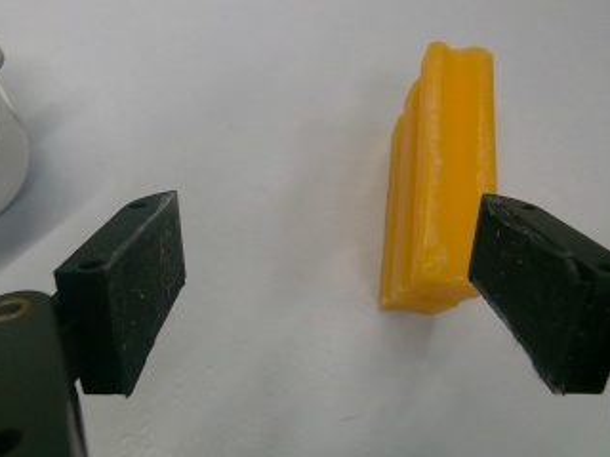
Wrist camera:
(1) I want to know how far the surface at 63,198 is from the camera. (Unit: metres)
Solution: 0.224
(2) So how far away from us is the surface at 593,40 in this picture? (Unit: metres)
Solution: 0.268
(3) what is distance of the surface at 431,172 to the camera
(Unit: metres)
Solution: 0.158
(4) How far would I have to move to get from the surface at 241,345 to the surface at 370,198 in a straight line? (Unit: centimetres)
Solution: 10.3
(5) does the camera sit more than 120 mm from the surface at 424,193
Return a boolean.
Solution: true
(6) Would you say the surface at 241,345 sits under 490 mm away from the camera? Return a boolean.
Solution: true
